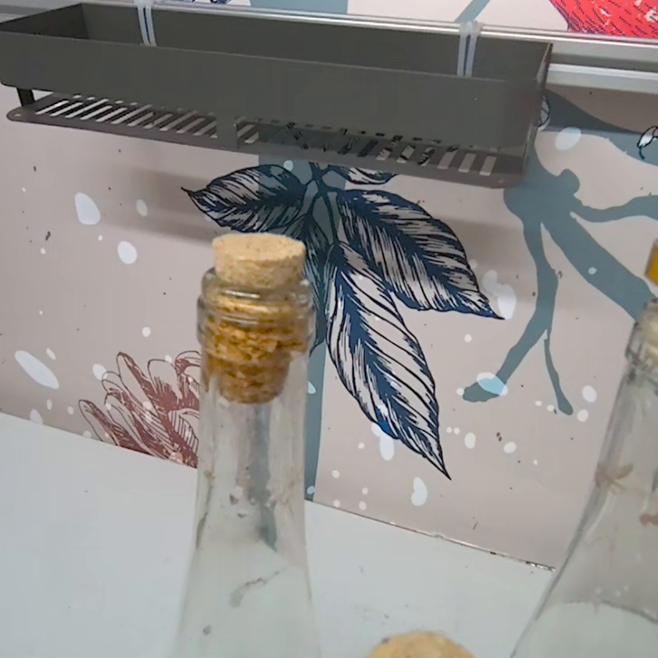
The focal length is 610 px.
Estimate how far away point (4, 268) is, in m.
0.710
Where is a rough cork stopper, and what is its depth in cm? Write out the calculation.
Pixel: (250, 307)
Opposite edges: (200, 318), (308, 318)
Span in the image = 308 − 200 = 108 px
Real span ≈ 2.5 cm
Distance from the camera = focal length × real span / span in the image = 610 × 2.5 / 108 = 14.1 cm
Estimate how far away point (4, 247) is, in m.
0.701
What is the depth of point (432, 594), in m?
0.533
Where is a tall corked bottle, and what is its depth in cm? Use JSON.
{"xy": [244, 638], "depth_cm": 16.7}
